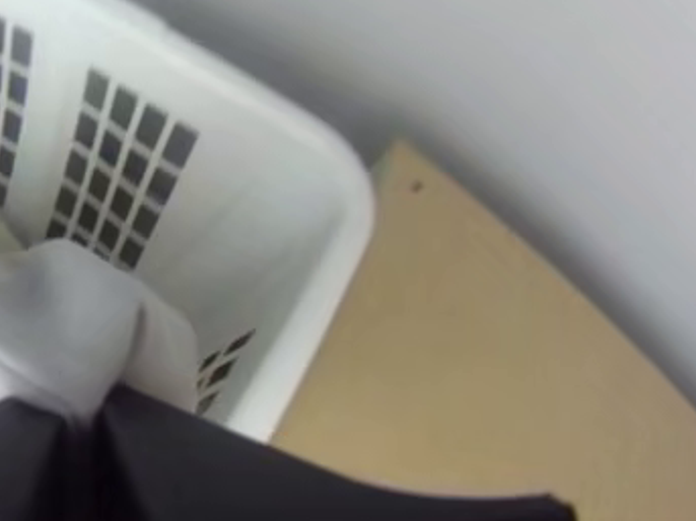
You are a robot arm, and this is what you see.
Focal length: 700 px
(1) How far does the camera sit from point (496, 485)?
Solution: About 40.0 cm
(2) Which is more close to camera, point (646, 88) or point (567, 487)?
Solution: Point (567, 487)
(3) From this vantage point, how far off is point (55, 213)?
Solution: About 49.6 cm
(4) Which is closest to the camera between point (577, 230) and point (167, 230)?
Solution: Point (167, 230)
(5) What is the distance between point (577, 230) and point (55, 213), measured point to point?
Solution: About 45.5 cm
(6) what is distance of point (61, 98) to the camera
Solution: About 40.9 cm
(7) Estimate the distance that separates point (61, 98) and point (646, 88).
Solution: About 43.4 cm
